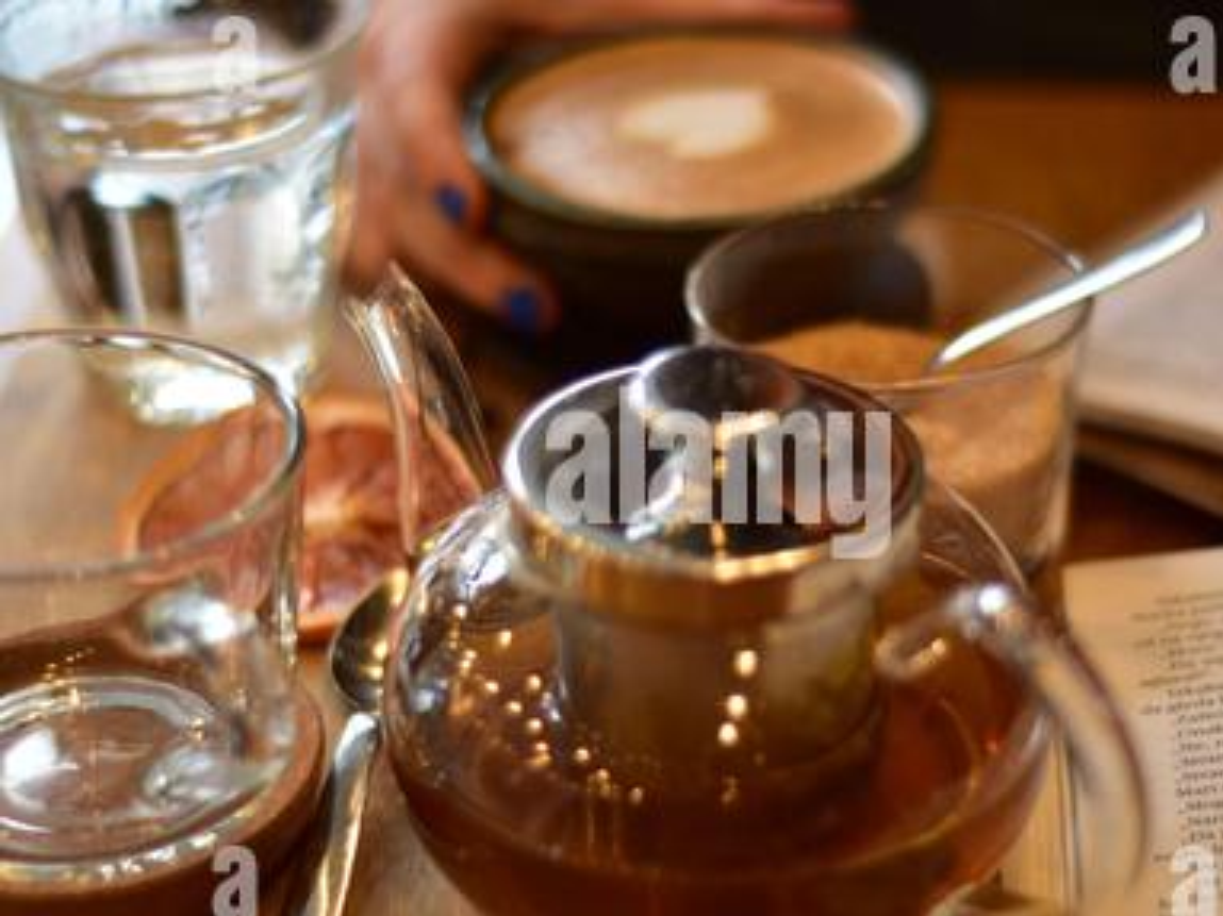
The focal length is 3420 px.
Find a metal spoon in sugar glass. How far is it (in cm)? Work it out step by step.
Pixel: (1074, 288)
Edges: (927, 365), (1205, 221)
Span in the image = √((1205 - 927)² + (365 - 221)²) = 313 px
Real span ≈ 6.4 cm
Distance = focal length · real span / span in the image = 3420 · 6.4 / 313 = 69.9 cm
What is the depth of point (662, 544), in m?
0.575
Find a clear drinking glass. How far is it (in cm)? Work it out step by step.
Pixel: (902, 320)
Edges: (752, 228), (1071, 448)
Span in the image = √((1071 - 752)² + (448 - 228)²) = 388 px
Real span ≈ 8.4 cm
Distance = focal length · real span / span in the image = 3420 · 8.4 / 388 = 74.0 cm
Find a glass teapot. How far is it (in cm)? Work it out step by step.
Pixel: (720, 668)
Edges: (349, 311), (1122, 879)
Span in the image = √((1122 - 349)² + (879 - 311)²) = 959 px
Real span ≈ 16.5 cm
Distance = focal length · real span / span in the image = 3420 · 16.5 / 959 = 58.8 cm
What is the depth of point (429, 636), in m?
0.624
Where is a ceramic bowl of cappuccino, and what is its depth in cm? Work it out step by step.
Pixel: (681, 161)
Edges: (493, 221), (924, 84)
Span in the image = √((924 - 493)² + (221 - 84)²) = 452 px
Real span ≈ 10.6 cm
Distance = focal length · real span / span in the image = 3420 · 10.6 / 452 = 80.2 cm
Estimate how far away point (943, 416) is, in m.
0.692
